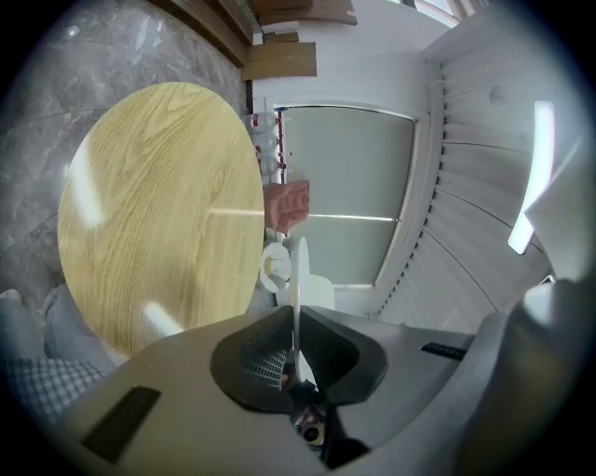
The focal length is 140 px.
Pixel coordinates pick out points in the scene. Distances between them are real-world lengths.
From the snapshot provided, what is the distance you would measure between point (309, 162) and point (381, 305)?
3642 mm

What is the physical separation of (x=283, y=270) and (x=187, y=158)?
2436 millimetres

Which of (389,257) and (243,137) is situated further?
(389,257)

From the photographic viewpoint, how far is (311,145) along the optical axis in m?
1.81

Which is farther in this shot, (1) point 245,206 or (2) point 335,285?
(2) point 335,285

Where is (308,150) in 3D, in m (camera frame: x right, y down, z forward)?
(0.206, -1.290, 1.844)

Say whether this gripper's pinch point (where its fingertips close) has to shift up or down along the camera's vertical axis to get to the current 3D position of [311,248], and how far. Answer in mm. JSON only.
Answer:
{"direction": "down", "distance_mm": 145}

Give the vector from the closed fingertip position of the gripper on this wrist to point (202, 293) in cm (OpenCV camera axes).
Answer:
(-17.5, 4.7, 11.1)

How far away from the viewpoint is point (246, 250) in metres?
0.42

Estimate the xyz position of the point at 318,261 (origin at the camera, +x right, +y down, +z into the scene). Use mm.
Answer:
(501, 478, 2841)

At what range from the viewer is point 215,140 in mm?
221

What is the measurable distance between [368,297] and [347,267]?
42.02 inches

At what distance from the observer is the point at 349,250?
2638 millimetres

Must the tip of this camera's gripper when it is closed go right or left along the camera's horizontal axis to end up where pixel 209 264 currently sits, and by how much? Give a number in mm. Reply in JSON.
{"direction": "left", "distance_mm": 171}

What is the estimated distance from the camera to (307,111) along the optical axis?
1568 millimetres

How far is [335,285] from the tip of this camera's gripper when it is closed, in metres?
3.34

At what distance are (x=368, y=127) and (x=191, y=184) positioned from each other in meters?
2.40

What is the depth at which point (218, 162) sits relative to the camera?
0.24 metres

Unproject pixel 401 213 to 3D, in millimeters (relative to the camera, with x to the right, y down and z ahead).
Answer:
(1883, -444, 2104)

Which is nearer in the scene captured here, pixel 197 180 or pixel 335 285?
pixel 197 180

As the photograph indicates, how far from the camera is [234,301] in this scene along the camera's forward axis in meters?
0.34

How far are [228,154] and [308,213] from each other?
2058 mm

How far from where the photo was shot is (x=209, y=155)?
0.699 ft

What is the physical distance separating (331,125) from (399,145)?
1.09m

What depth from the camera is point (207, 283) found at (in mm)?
236

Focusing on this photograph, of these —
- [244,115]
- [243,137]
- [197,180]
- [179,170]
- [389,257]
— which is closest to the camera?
[179,170]

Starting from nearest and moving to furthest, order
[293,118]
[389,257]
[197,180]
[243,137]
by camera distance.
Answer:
[197,180] → [243,137] → [293,118] → [389,257]
